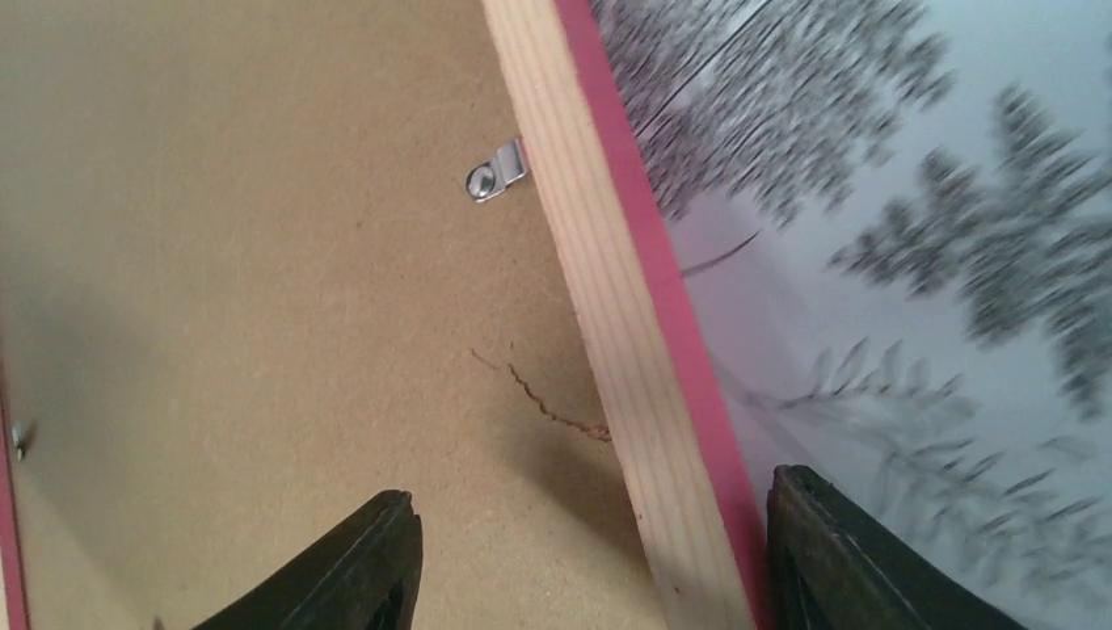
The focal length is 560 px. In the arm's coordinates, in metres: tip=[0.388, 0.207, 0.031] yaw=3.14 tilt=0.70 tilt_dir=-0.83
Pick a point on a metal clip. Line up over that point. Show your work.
Metal clip: at (496, 173)
Where the gripper would land: (610, 499)
Error right in the image ~ -0.023 m
Error up in the image ~ 0.066 m
Image right, in the arm's axes = (cos(yaw), sin(yaw)) = (cos(3.14), sin(3.14)) = (-1.000, 0.002)
Image up, in the arm's axes = (-sin(yaw), cos(yaw)) = (-0.002, -1.000)
Move = error right * image right + error up * image up = -0.023 * (-1.000, 0.002) + 0.066 * (-0.002, -1.000) = (0.023, -0.066) m
Target = tip + move = (0.388, 0.207) + (0.023, -0.066) = (0.411, 0.141) m
Length of the move = sqrt(0.023**2 + (-0.066)**2) = 0.070 m
Already lined up (within 0.02 m)? 0.070 >= 0.02, so no
